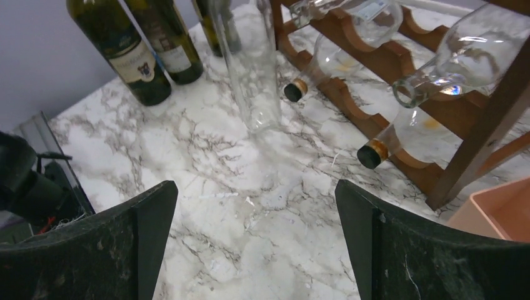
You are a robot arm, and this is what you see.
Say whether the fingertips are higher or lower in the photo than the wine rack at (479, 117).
lower

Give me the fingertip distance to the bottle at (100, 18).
about 41.4 cm

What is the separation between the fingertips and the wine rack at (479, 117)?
about 18.1 cm

